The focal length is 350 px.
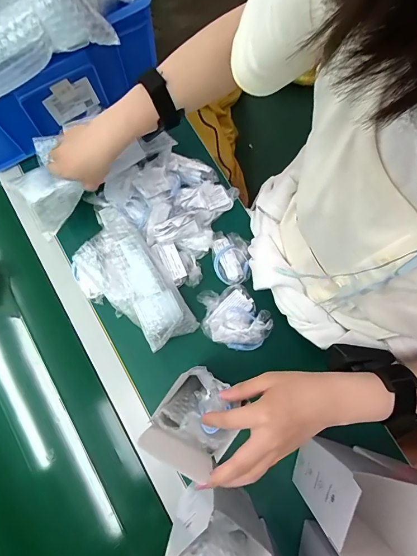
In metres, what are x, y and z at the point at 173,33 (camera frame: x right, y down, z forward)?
(-0.120, -0.812, 1.210)

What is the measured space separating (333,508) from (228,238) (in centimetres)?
38.7

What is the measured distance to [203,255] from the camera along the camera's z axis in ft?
1.881

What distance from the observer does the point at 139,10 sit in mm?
497

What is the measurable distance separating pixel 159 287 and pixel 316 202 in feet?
0.881

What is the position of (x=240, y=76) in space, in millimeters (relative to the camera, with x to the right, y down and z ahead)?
(27, -171, 310)

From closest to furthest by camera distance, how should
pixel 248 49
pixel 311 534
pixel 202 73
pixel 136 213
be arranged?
pixel 248 49 < pixel 202 73 < pixel 311 534 < pixel 136 213

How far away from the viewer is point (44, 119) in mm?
596

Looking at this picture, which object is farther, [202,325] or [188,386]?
[202,325]

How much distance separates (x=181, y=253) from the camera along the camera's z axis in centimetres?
56.6

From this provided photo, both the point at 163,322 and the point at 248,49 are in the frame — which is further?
the point at 163,322

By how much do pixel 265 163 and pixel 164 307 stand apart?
119.7 cm

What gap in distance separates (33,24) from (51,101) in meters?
0.155

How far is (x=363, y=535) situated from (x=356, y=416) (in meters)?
0.130

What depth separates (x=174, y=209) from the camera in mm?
577

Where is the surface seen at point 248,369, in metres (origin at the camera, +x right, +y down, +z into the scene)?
(0.061, 0.143, 0.535)

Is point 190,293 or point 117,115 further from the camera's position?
point 190,293

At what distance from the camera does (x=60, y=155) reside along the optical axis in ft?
1.469

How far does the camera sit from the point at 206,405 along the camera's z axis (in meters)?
0.372

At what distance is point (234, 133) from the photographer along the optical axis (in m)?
1.350

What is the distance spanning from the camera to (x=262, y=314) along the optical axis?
51.7 centimetres

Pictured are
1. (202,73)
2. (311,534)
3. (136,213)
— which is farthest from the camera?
(136,213)

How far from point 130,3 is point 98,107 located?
0.166 metres
